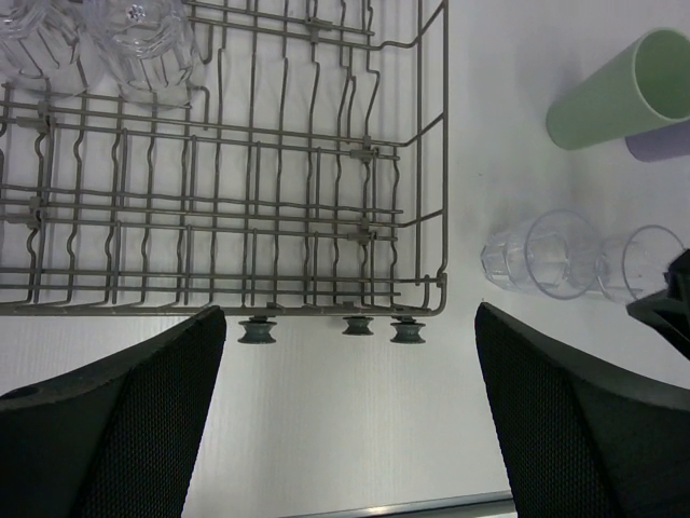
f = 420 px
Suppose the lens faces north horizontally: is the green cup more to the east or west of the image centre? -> East
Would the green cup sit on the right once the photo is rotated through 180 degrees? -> No
